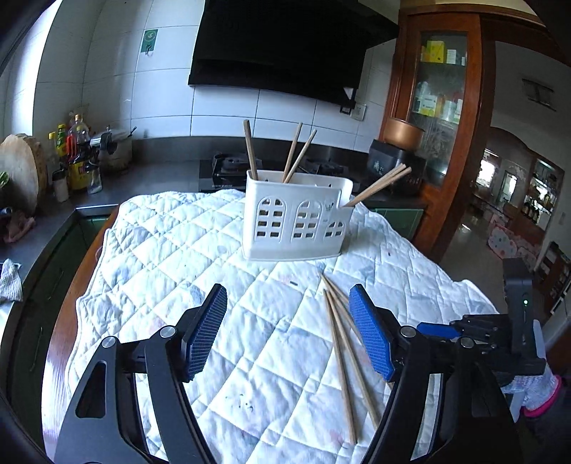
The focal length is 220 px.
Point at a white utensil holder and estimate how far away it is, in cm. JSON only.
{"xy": [300, 220], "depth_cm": 35.9}
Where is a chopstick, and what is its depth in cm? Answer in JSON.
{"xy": [248, 144], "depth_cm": 26.5}
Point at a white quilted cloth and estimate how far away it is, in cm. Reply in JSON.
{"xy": [266, 400], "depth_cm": 17.8}
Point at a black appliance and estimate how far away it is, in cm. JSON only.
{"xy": [385, 157], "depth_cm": 100.1}
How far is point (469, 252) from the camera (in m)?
2.33
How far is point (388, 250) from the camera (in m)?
0.48
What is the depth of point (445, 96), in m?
0.85
